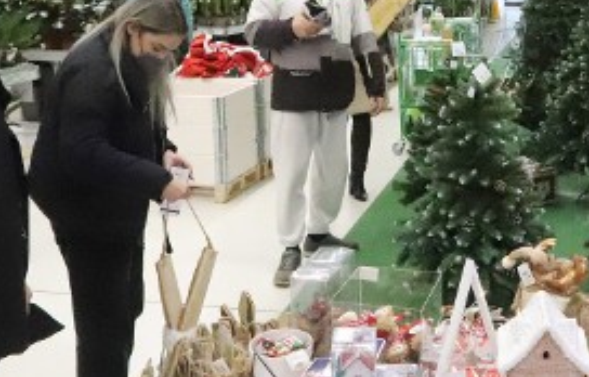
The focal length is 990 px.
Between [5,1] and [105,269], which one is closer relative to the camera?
[105,269]

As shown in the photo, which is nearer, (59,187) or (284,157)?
(59,187)

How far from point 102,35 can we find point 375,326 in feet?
3.40

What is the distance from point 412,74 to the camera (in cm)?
691

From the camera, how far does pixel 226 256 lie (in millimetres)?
5001

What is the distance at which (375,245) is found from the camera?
16.8 ft

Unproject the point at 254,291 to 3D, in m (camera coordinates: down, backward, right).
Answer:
(0.46, -4.53, -0.17)

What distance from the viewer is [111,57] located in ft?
8.56

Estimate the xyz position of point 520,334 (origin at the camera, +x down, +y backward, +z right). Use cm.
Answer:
(26, -176, 41)

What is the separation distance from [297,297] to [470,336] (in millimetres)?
696

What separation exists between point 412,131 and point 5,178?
248cm

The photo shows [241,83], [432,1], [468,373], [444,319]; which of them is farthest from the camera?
[432,1]

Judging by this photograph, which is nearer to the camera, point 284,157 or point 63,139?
point 63,139

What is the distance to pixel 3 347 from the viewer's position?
2137 mm

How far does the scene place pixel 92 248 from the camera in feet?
8.90

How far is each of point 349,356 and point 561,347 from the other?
423 mm

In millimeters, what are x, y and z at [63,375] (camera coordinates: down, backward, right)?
(657, -3675, -797)

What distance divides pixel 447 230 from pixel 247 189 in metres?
2.67

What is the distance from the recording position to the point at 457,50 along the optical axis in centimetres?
677

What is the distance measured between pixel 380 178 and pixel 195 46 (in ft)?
4.87

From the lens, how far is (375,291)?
10.4 ft

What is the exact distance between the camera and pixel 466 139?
381 centimetres

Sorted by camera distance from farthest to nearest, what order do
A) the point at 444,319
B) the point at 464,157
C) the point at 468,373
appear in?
the point at 464,157
the point at 444,319
the point at 468,373
